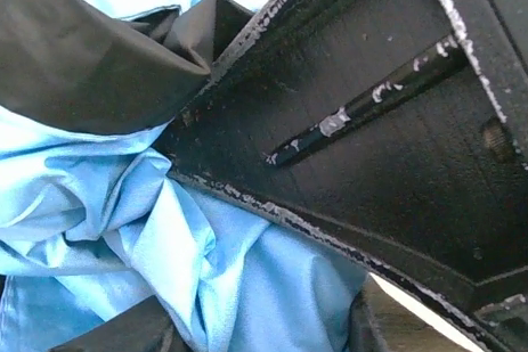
Input: Align with the blue fabric at x=56, y=203: left or right?
1: right
2: left
Output: 2: left
Input: Would you say the thin black shaft is less than 4 centimeters from the gripper's fingertips?
1: No
2: Yes
Output: 1: No
